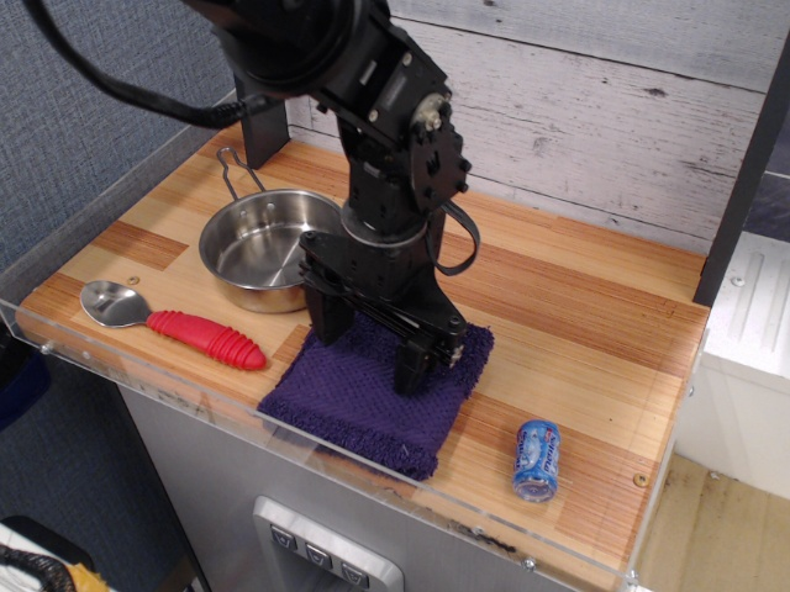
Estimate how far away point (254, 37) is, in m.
0.215
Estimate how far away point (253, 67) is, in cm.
22.3
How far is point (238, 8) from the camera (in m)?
0.190
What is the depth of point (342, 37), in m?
0.217
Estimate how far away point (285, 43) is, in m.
0.209
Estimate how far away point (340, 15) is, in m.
0.211
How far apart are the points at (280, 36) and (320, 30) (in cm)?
1.5
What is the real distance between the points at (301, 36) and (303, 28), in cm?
0.2
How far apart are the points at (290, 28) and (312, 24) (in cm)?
1.0
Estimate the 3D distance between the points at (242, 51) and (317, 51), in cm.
2.5
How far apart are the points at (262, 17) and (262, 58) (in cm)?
2.6
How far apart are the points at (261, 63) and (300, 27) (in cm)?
1.8
